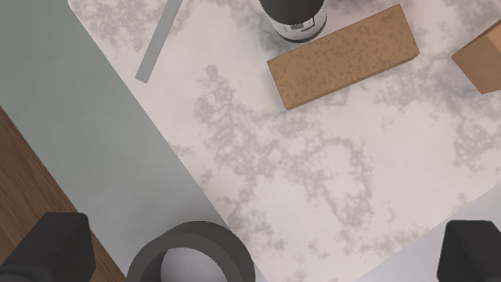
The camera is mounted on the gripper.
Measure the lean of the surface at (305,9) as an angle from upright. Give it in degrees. 26°.
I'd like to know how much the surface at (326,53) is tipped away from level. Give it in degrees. 0°.
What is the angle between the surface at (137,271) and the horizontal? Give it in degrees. 0°.
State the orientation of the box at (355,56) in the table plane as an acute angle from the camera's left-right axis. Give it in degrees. 22°.
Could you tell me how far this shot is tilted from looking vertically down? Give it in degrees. 10°.
